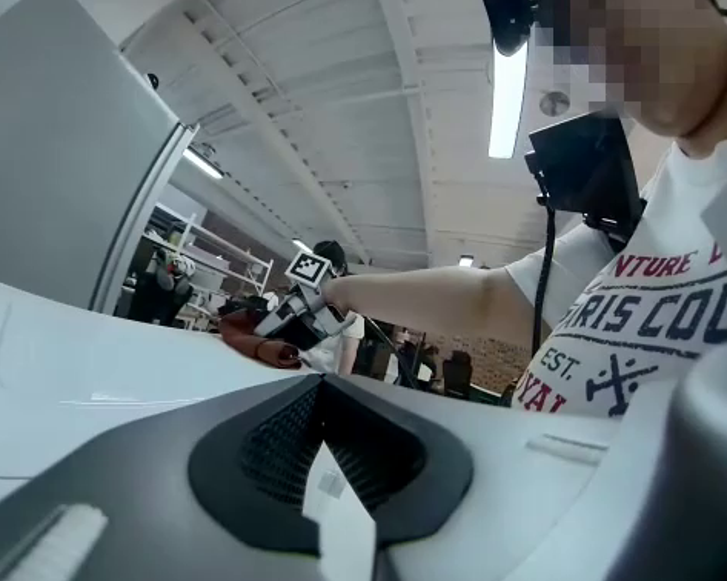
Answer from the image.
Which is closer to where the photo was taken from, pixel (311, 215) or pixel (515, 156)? Pixel (515, 156)
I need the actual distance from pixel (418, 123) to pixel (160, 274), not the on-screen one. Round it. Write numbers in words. Two hundred forty-two centimetres
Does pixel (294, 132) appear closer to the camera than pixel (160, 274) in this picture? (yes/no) No
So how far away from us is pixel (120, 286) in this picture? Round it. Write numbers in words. Thirty-seven centimetres
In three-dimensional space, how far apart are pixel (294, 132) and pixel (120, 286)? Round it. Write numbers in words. Two hundred fifty centimetres
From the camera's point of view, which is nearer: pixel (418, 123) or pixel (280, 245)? Pixel (418, 123)
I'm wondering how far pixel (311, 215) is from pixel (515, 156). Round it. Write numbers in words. Three hundred thirty centimetres
